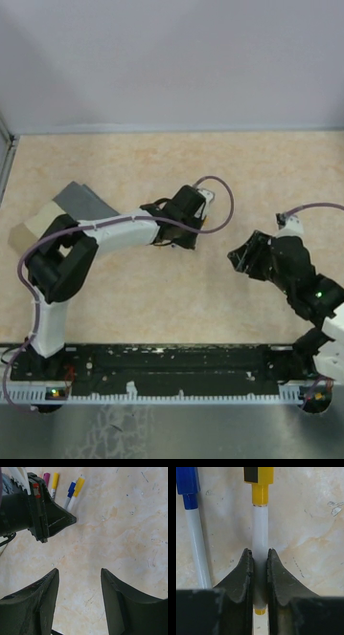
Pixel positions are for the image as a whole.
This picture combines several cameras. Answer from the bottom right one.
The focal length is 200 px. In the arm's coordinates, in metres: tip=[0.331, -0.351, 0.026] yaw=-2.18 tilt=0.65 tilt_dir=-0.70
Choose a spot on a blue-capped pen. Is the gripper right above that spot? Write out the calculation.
Blue-capped pen: at (186, 476)
Spot straight below the gripper: (261, 550)
Gap right in the image: about -0.048 m
Gap up in the image: about 0.056 m
Image right, in the arm's axes = (cos(yaw), sin(yaw)) = (cos(-2.18), sin(-2.18)) = (-0.572, -0.820)
Image up, in the arm's axes = (-sin(yaw), cos(yaw)) = (0.820, -0.572)
Move = gap right * image right + gap up * image up = -0.048 * (-0.572, -0.820) + 0.056 * (0.820, -0.572) = (0.073, 0.007) m
Goal = tip + move = (0.331, -0.351) + (0.073, 0.007) = (0.404, -0.344) m
Length of the move = sqrt(0.073^2 + 0.007^2) = 0.073 m
Lined up (within 0.02 m)? 0.073 >= 0.02, so no
